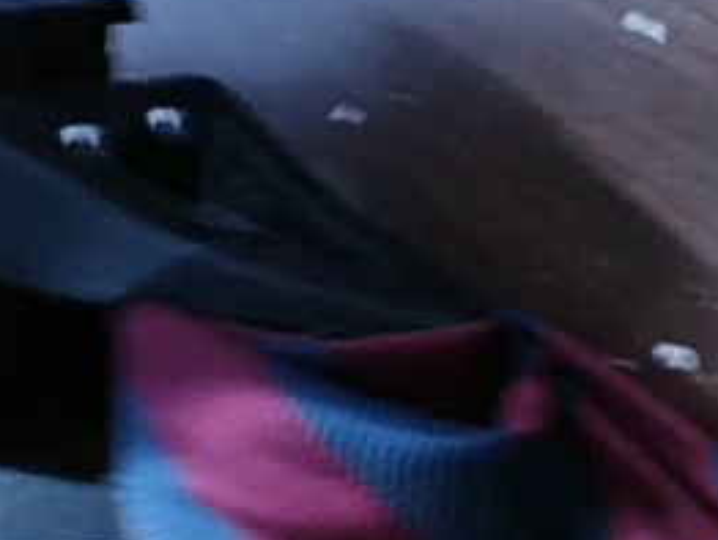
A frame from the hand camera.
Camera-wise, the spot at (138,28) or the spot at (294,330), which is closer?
the spot at (294,330)

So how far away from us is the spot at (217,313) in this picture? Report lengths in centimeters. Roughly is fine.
12 centimeters

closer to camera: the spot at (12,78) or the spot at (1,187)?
the spot at (1,187)

